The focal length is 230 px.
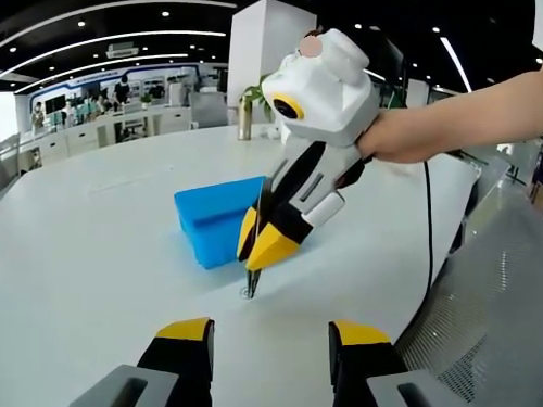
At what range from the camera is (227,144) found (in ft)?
2.647

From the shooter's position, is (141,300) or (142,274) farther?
(142,274)

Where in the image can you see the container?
(217, 215)

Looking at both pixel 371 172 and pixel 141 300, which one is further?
pixel 371 172

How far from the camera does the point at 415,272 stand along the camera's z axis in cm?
26.6

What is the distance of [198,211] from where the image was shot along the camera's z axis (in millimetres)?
339

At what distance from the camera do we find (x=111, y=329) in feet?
0.536

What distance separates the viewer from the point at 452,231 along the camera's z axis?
36.5 centimetres

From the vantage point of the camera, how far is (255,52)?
105.71 inches

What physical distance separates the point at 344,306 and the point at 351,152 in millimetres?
162

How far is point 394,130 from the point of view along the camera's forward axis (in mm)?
162

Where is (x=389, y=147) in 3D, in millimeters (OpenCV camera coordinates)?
(98, -48, 169)

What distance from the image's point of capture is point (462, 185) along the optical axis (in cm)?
66.6

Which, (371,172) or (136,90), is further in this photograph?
(136,90)

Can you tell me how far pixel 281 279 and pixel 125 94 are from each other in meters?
5.407

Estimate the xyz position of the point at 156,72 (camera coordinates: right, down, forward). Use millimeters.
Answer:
(-2532, -2926, 3995)

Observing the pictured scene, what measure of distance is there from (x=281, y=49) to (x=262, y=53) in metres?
0.318

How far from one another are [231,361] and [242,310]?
59mm
